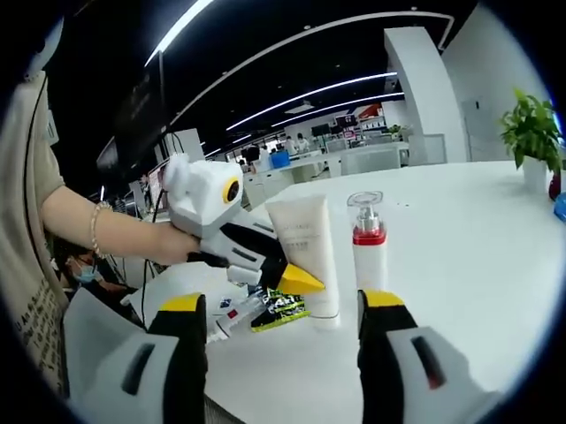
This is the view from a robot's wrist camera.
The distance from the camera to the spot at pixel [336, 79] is 142 in.
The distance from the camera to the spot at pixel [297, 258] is 7 in.
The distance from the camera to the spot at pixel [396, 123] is 173 in.
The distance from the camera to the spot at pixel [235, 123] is 201 in.
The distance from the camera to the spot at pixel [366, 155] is 46 in.
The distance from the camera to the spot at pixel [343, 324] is 8 in.
